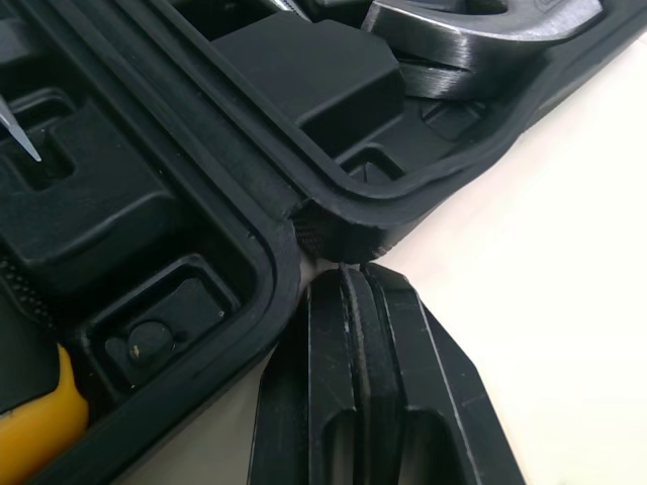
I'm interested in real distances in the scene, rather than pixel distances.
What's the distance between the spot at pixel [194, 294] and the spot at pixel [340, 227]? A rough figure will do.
34 millimetres
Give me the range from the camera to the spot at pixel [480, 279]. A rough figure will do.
105 millimetres
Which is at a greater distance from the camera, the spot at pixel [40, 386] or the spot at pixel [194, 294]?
the spot at pixel [194, 294]
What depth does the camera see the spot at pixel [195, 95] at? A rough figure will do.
88 millimetres
